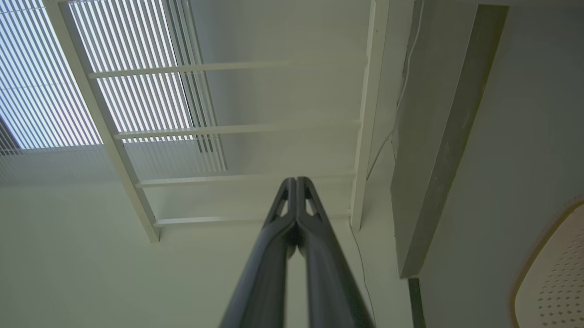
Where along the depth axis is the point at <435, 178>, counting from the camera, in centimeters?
74.1 cm.
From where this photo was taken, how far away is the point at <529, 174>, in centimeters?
49.6 cm.
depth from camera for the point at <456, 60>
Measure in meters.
0.597 m.
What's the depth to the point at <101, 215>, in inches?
43.8 in.
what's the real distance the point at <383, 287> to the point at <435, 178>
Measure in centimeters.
52.1 cm.
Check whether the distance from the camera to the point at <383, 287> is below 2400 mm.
Yes.
